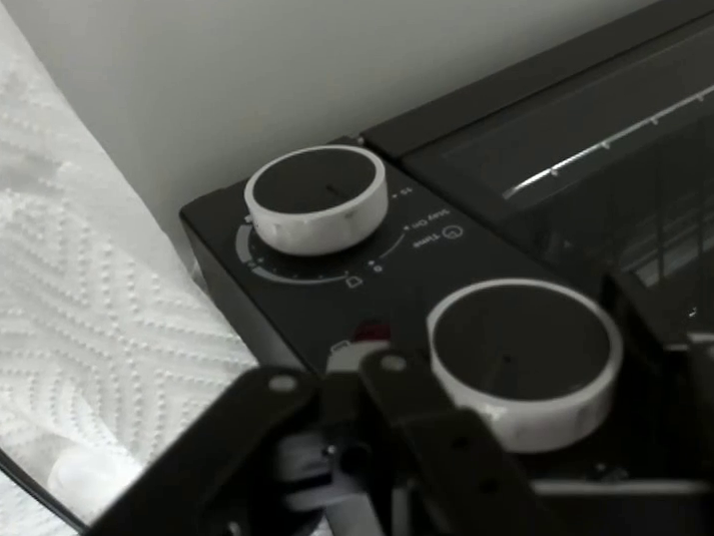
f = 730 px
Say the depth of the round white-rimmed top knob @ x=318, y=189. (in cm) Round it. Return JSON.
Answer: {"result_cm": 21}
Can you tell whether the round white-rimmed top knob @ x=318, y=189 is broader than 2 cm? Return JSON.
Answer: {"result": true}
How far off is the white paper towel from whoever took this picture? (in cm) Round it. Return JSON.
Answer: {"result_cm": 21}
